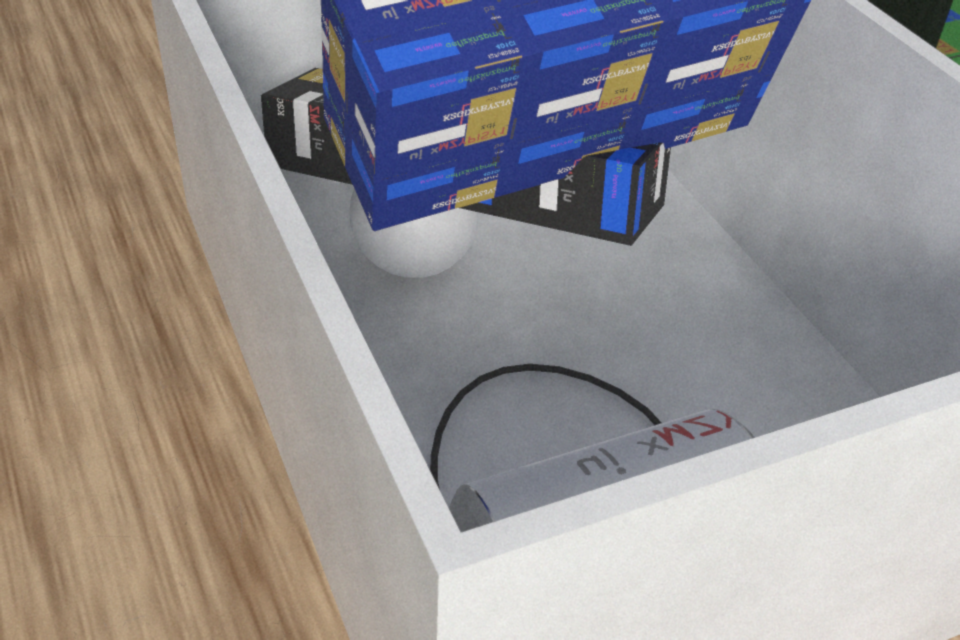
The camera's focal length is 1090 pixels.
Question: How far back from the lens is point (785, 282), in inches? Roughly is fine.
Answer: About 24 inches.

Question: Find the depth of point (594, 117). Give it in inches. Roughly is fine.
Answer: About 18 inches.

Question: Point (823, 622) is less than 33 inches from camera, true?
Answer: Yes.

